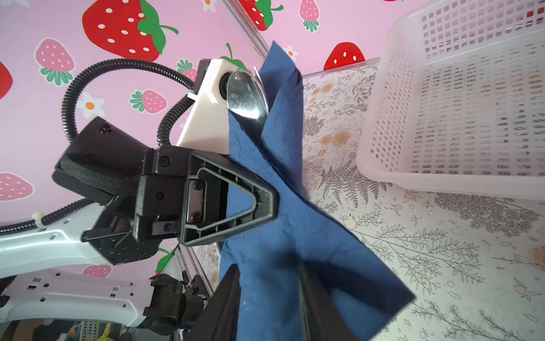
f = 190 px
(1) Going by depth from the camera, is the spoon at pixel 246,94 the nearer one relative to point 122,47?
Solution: yes
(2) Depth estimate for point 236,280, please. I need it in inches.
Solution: Depth: 3 in.
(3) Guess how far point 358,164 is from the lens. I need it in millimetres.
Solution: It's roughly 279 mm from the lens.
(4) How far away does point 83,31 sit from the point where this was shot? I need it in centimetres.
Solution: Depth: 49 cm.
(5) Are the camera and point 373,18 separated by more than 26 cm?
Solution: yes
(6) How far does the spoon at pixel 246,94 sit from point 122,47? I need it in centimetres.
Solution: Approximately 64 cm.
